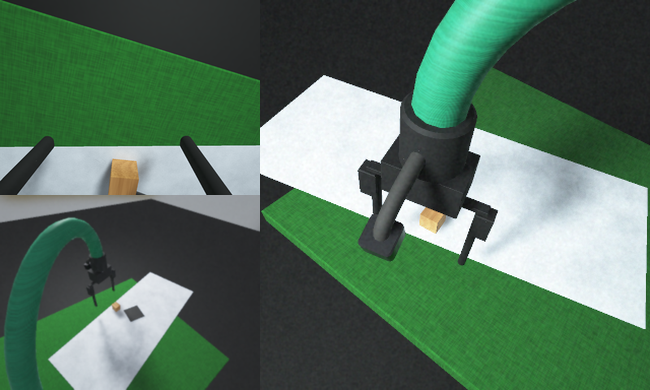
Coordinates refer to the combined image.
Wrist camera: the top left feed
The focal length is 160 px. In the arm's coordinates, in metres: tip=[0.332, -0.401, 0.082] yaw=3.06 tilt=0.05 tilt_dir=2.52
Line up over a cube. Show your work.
Cube: at (123, 177)
Going straight down, the gripper lands at: (118, 122)
Gap right in the picture ≈ 0.005 m
Gap up in the picture ≈ -0.047 m
Picture right, in the arm's axes = (cos(yaw), sin(yaw)) = (cos(3.06), sin(3.06)) = (-0.997, 0.082)
Picture up, in the arm's axes = (-sin(yaw), cos(yaw)) = (-0.082, -0.997)
Move = gap right × picture right + gap up × picture up = 0.005 × (-0.997, 0.082) + (-0.047) × (-0.082, -0.997) = (-0.001, 0.047) m
Goal = tip + move = (0.332, -0.401) + (-0.001, 0.047) = (0.331, -0.354) m
Distance to move = √((-0.001)² + 0.047²) = 0.047 m
Lined up before moving (within 0.02 m)? 0.047 ≥ 0.02, so no
